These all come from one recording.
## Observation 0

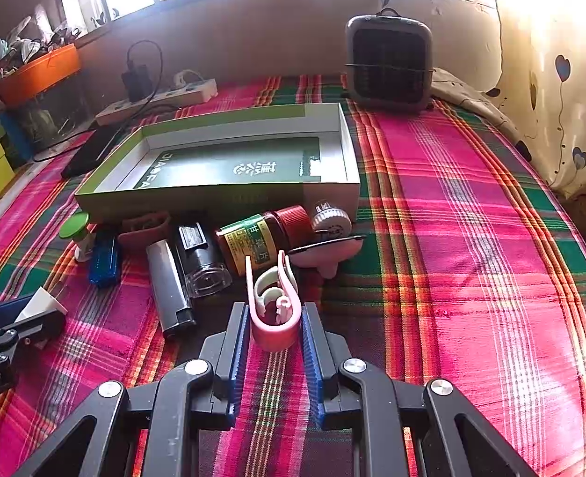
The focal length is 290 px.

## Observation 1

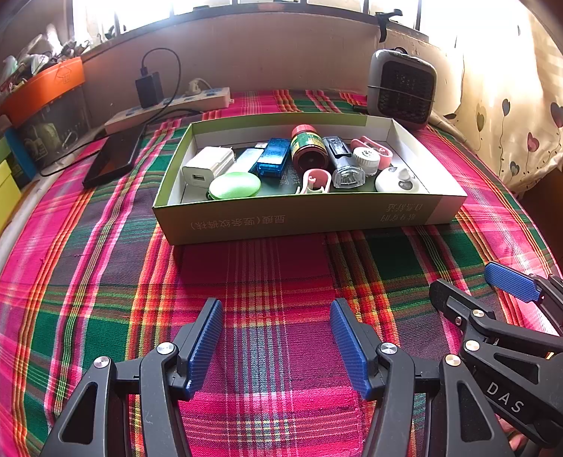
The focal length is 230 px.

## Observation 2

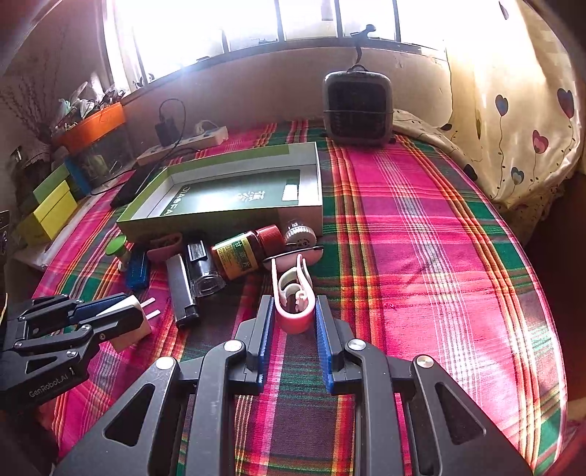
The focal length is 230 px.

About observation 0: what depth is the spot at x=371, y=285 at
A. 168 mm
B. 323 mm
A
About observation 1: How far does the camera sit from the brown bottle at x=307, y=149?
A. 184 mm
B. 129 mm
A
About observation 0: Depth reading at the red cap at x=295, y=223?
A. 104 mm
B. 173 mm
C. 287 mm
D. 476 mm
B
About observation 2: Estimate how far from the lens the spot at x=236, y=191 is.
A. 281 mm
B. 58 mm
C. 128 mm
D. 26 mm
A
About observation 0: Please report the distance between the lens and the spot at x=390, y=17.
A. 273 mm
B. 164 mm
A
